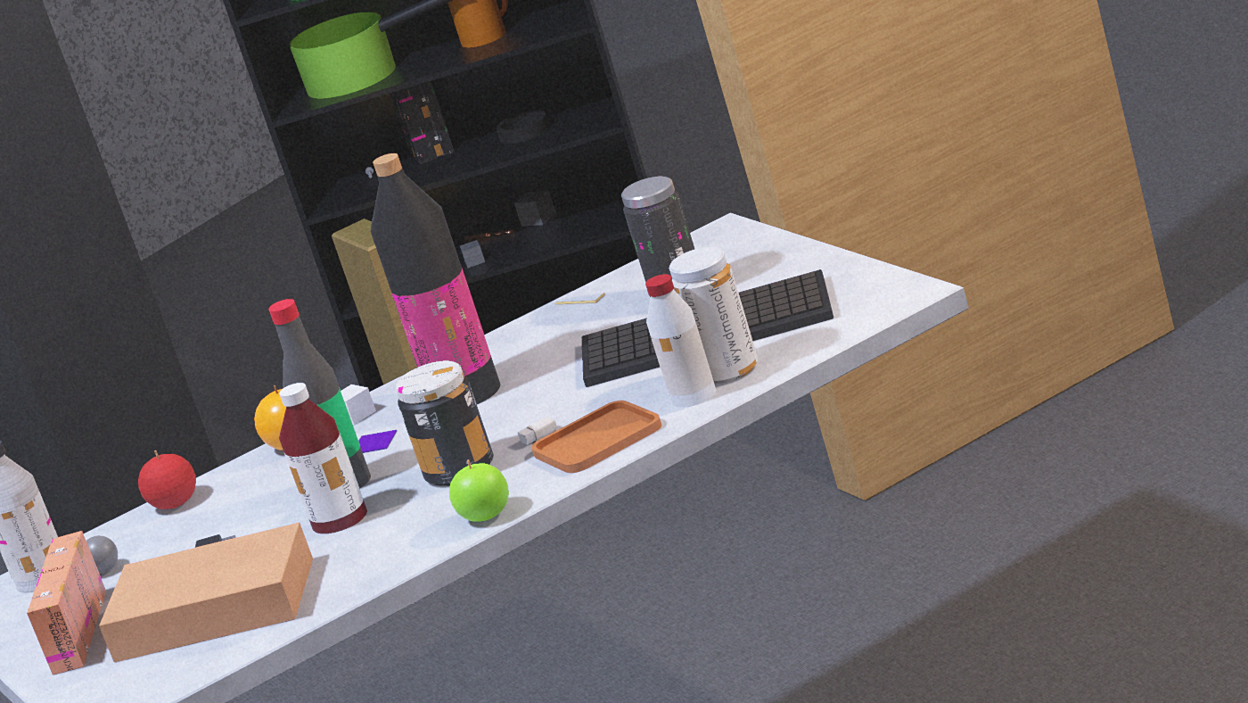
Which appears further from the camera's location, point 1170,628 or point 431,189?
point 431,189

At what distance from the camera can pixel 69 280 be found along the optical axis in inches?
190.21

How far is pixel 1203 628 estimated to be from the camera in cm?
393.1

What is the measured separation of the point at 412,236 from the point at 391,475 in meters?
0.277

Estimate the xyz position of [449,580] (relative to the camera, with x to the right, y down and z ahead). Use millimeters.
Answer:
(-186, 244, 3174)

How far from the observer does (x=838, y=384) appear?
447.3 centimetres

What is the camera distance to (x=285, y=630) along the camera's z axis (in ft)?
10.235

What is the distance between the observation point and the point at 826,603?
14.070 ft

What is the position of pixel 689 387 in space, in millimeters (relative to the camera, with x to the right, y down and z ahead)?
(74, 41, 3333)

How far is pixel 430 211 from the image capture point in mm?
3450

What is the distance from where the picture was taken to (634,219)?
11.737ft

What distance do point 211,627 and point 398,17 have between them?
226.9 cm

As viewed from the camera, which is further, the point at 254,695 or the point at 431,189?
the point at 431,189

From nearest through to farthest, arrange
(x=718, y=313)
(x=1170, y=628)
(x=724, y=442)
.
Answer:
(x=718, y=313) → (x=1170, y=628) → (x=724, y=442)

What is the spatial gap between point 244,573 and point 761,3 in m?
1.457

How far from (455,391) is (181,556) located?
351mm

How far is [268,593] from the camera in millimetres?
3125
